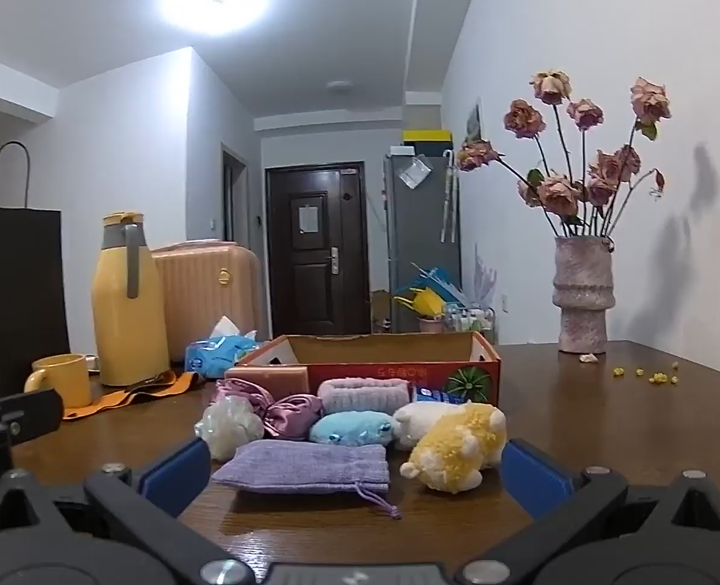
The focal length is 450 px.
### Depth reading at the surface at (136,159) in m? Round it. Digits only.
3.0

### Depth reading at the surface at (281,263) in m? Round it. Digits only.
5.3

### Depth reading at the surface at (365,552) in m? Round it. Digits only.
0.3

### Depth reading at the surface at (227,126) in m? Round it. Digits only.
3.9

